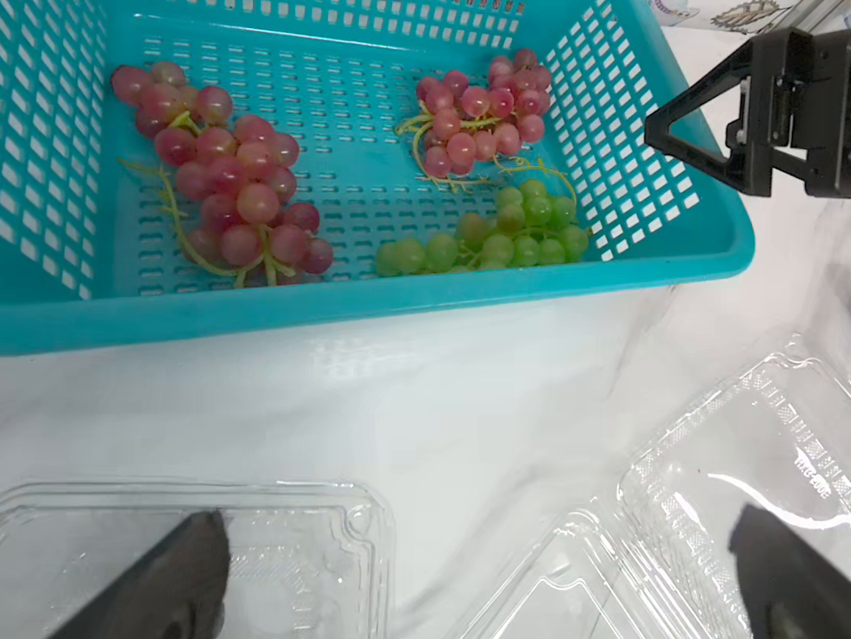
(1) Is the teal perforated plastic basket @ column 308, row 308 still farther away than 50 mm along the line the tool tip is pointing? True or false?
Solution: true
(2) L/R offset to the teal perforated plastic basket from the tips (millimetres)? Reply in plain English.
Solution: For the teal perforated plastic basket: 59 mm to the left.
